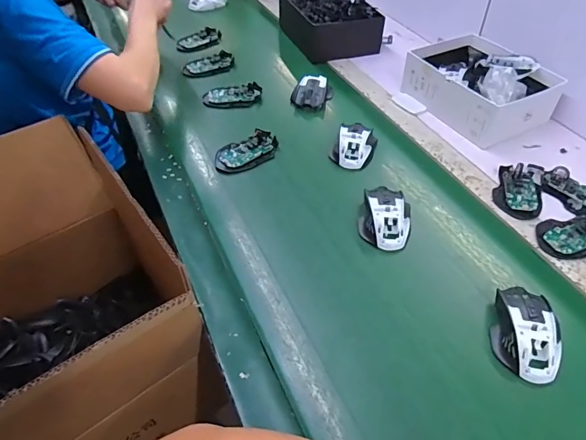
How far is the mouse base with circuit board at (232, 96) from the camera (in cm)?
83.4
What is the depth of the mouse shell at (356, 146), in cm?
72.0
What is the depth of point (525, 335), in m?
0.468
